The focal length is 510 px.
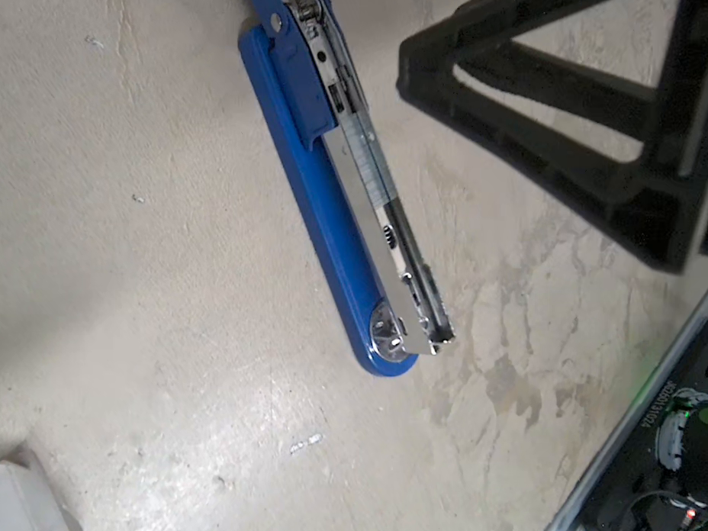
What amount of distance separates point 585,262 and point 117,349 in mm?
282

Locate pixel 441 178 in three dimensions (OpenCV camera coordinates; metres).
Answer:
(0.040, -0.041, 0.273)

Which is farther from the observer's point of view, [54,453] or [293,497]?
[293,497]

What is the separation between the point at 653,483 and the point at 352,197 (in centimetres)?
28.0

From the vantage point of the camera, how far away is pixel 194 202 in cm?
19.1

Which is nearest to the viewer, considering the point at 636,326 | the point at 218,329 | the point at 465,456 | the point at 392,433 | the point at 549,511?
the point at 218,329

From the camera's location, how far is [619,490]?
340 millimetres

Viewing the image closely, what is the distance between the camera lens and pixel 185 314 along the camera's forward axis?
186 mm

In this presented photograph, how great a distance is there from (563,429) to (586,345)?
50 mm

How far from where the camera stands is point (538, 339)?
12.36 inches

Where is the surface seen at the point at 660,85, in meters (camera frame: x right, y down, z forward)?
(0.059, -0.033, 0.118)

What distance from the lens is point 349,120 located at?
8.06 inches

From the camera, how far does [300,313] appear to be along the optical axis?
0.218 metres

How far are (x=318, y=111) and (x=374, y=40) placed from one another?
0.068 meters

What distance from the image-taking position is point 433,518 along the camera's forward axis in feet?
0.851

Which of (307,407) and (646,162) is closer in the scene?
(646,162)

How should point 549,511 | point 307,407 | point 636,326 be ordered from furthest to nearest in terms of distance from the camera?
point 636,326 → point 549,511 → point 307,407

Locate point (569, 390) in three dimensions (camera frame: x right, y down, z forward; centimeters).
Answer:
(12.3, 7.0, 33.0)

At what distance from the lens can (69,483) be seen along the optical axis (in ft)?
0.518

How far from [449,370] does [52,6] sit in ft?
0.743

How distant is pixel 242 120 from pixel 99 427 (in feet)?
0.405

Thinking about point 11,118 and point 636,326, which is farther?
point 636,326

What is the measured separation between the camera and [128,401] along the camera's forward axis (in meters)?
0.172
